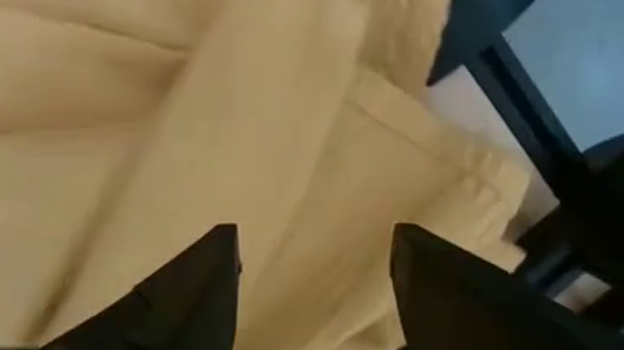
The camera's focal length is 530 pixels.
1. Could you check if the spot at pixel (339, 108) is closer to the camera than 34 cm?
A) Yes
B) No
A
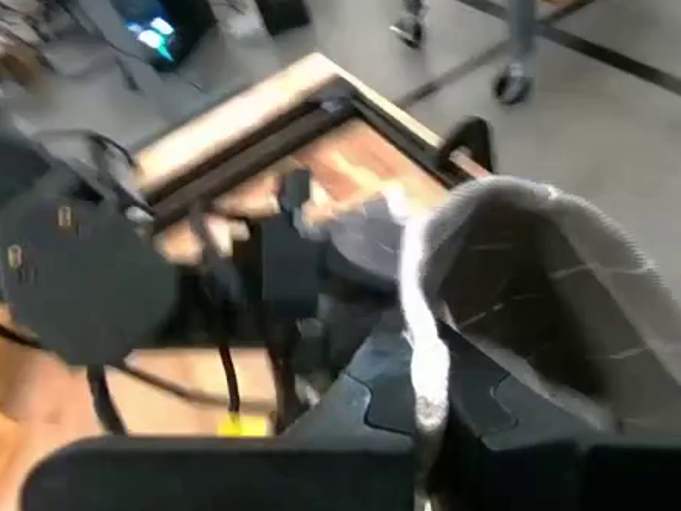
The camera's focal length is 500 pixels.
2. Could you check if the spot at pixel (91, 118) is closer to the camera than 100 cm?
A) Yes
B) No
B
